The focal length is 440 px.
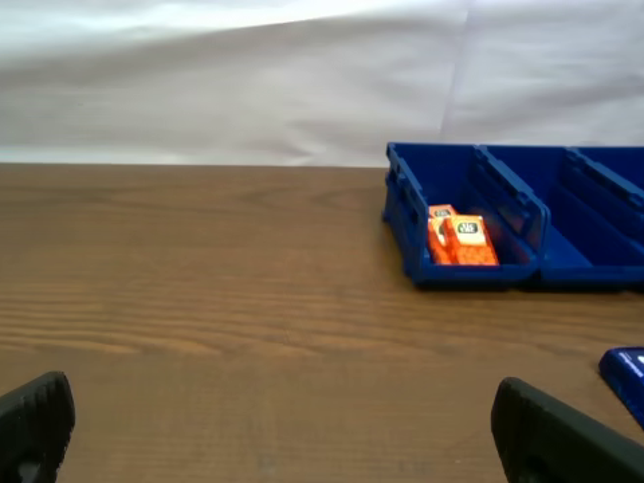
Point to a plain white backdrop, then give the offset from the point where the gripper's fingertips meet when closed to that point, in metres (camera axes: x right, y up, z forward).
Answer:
(122,81), offset (-0.235, 0.234, 0.416)

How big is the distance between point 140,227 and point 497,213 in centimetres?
36.0

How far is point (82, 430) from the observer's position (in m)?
0.253

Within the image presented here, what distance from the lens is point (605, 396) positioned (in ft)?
1.025

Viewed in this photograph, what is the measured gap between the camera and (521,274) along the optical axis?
37.9cm

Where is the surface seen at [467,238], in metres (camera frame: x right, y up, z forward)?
(0.127, 0.003, 0.401)

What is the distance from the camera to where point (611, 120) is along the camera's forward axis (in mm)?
605

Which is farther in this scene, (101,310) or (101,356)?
(101,310)

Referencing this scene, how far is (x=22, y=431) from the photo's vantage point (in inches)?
3.06

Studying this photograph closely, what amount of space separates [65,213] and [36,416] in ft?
1.496

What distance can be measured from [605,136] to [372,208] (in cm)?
34.5

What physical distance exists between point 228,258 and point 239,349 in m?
0.120

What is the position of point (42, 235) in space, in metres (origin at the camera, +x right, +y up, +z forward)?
(-0.295, 0.006, 0.427)

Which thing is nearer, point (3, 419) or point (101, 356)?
point (3, 419)

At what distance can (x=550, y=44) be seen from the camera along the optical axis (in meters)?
0.544

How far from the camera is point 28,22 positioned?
0.467 metres

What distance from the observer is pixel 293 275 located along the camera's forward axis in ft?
1.316

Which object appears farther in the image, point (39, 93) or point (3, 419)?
point (39, 93)
